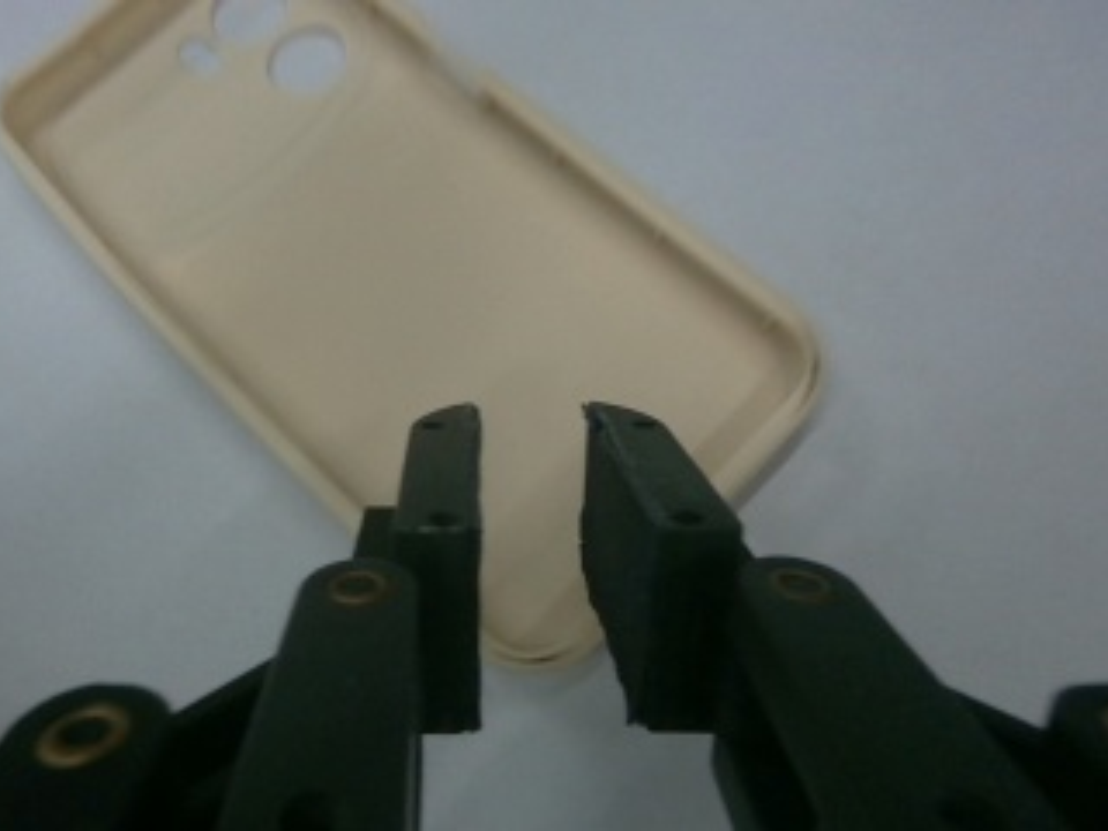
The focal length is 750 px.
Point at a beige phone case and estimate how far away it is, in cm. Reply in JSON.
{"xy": [392, 261], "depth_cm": 15.6}
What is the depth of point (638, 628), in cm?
8.0
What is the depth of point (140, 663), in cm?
13.8
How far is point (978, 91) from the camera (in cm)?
15.4
